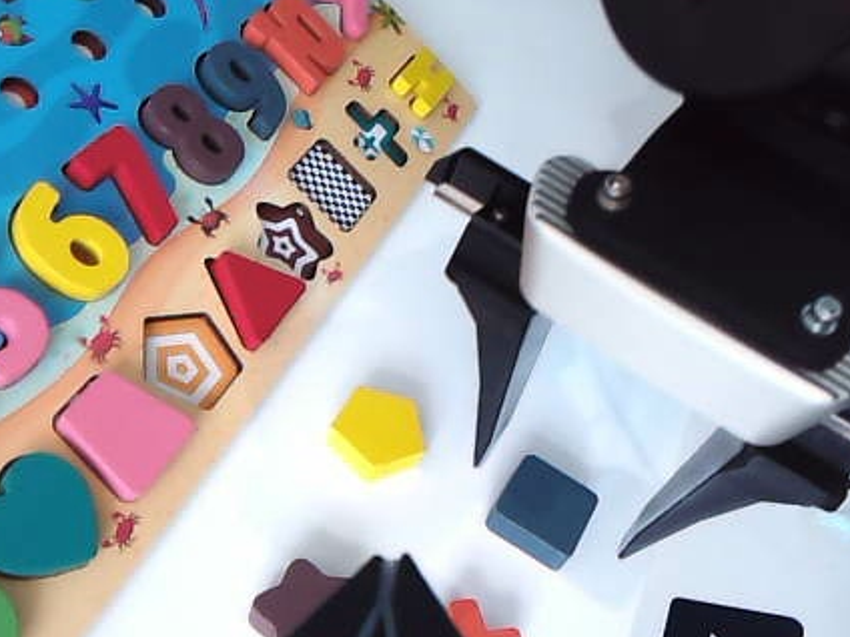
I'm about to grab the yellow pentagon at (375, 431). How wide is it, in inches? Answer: 1.4 in.
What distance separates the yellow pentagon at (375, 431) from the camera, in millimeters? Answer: 339 mm.
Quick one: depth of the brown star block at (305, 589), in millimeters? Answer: 298 mm.
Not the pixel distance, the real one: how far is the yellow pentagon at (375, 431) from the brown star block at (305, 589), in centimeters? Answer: 6.9 cm.
